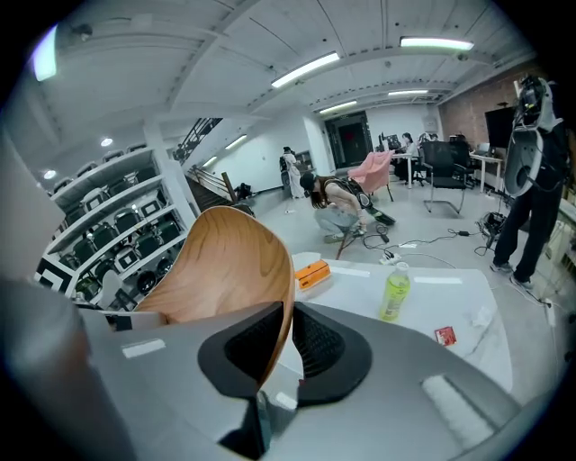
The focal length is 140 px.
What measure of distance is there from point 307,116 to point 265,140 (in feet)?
5.31

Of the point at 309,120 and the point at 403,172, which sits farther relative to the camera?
the point at 309,120

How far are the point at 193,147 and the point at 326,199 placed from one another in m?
6.36

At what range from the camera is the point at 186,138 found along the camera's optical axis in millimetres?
4336

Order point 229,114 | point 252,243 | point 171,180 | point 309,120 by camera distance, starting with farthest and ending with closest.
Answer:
point 309,120, point 229,114, point 171,180, point 252,243

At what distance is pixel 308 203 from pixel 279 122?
3.01m

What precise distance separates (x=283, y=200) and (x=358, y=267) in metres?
3.79

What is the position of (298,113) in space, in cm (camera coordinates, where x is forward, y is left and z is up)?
(327.9, -29.1, 363.1)

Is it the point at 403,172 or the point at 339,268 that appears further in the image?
the point at 403,172

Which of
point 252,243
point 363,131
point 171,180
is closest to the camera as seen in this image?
point 252,243

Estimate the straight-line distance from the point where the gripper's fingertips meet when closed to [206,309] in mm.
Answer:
117

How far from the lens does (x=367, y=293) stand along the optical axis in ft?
1.45

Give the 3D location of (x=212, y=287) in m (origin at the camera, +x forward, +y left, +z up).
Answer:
(0.158, 0.099, -0.069)

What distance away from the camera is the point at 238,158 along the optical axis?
5.07m

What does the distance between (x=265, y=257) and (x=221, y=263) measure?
0.223 feet

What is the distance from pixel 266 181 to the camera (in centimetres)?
500.5

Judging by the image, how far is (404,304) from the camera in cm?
34.6

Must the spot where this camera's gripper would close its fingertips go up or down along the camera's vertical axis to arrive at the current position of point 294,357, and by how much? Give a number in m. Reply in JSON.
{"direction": "down", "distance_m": 0.318}

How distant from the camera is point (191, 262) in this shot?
0.17 meters

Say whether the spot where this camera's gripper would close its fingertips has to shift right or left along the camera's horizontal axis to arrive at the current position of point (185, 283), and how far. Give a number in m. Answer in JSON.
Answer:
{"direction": "left", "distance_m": 0.134}

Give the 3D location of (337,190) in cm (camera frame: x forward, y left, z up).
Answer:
(117.6, -45.2, 40.9)

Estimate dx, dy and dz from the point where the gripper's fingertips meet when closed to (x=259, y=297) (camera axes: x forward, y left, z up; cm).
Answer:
(3.4, 2.5, -1.6)

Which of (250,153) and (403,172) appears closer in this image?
(403,172)

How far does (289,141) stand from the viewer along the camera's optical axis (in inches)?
152.39

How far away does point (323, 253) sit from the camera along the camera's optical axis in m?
1.41

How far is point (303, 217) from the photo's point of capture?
2.45 m

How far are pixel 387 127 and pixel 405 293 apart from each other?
6339 millimetres
